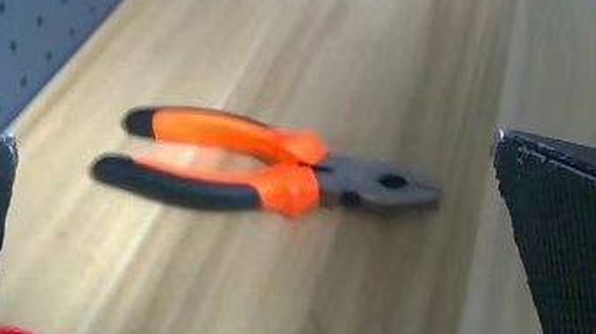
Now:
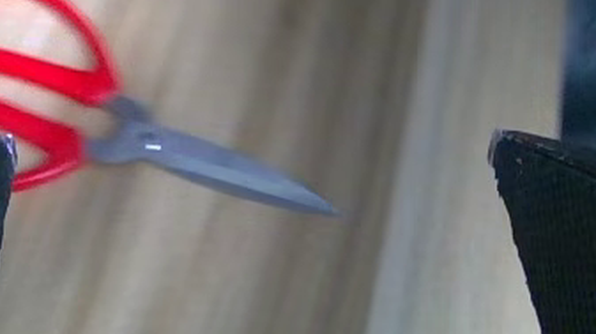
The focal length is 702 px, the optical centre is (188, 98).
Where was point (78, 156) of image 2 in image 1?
out of view
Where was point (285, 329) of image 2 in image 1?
out of view
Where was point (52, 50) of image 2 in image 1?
out of view
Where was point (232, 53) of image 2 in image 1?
out of view
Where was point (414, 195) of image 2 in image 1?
out of view
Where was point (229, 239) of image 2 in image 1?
out of view
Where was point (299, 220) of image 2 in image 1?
out of view
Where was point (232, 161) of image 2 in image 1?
out of view
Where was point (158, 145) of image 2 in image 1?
out of view
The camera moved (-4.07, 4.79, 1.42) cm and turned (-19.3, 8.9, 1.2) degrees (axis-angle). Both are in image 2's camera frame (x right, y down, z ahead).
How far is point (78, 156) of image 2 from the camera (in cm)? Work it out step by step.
Match in image 1: out of view, so can't triangulate
Estimated depth ≈ 23.3 cm
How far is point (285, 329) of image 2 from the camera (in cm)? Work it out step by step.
Match in image 1: out of view, so can't triangulate
Estimated depth ≈ 21.7 cm
